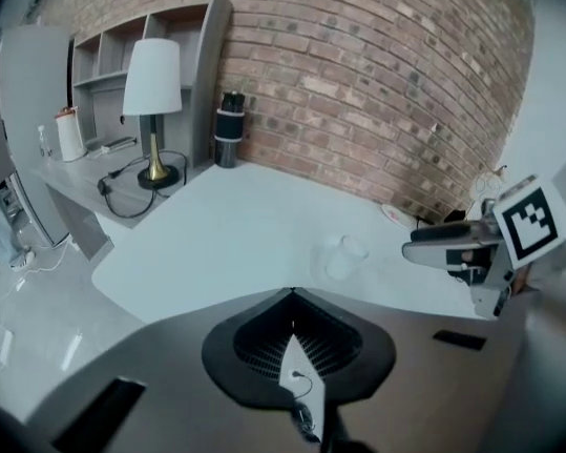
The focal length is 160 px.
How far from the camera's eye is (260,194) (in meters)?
0.459

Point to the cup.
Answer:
(346, 258)

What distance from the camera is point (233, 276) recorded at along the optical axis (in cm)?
26.0

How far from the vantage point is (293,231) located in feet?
1.237

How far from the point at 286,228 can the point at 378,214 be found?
1.352ft

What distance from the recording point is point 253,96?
45.0 cm

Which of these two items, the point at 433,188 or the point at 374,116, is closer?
the point at 374,116

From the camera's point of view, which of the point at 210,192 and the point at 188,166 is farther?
the point at 188,166

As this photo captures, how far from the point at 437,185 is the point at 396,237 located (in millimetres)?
394

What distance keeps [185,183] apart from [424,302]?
751 millimetres

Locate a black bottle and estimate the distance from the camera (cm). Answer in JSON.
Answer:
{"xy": [229, 129], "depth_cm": 43.1}

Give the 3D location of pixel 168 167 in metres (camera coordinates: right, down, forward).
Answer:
(-0.371, -0.183, 0.432)

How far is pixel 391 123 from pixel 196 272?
0.721 metres

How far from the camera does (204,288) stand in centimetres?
23.2

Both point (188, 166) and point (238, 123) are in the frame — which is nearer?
point (238, 123)

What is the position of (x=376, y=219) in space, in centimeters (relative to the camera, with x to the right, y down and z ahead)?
(34.7, -2.4, 53.4)

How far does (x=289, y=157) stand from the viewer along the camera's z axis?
57.9 cm

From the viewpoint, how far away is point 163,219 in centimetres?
30.1

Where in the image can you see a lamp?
(152, 84)

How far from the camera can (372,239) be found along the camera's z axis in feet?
1.427
